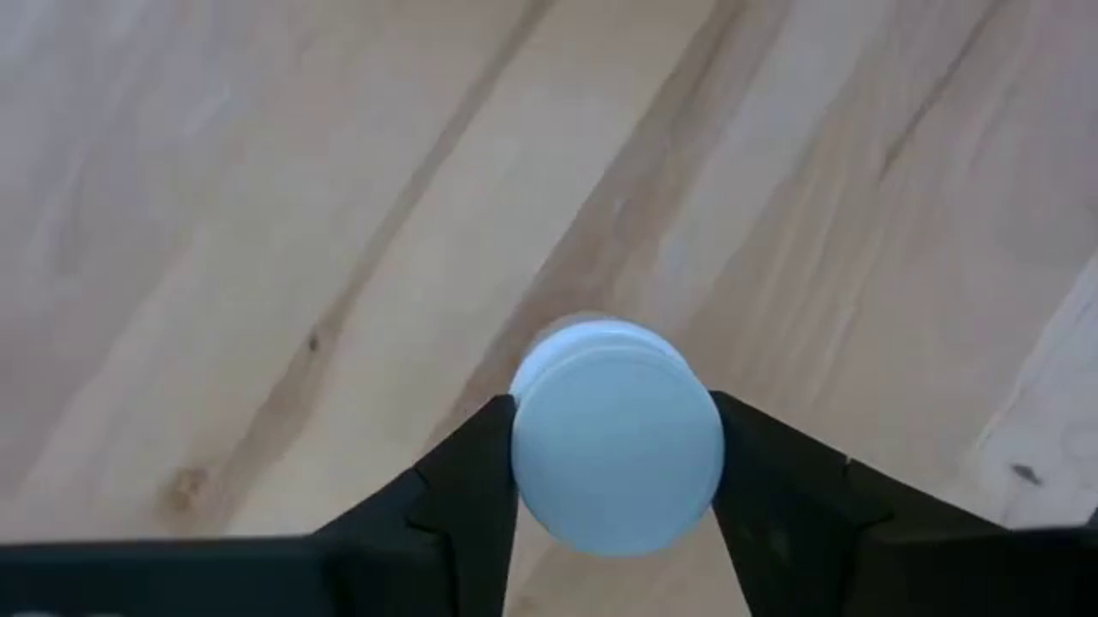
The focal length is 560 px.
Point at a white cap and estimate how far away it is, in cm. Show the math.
Location: (615, 436)
Edges: (513, 439), (720, 434)
Apparent span = √((720 - 513)² + (439 - 434)²) = 207 px
Actual span ≈ 3.4 cm
Distance = focal length · actual span / apparent span = 560 · 3.4 / 207 = 9.2 cm
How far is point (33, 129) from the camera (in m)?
0.166
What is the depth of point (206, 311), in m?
0.169
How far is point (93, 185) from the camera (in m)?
0.167
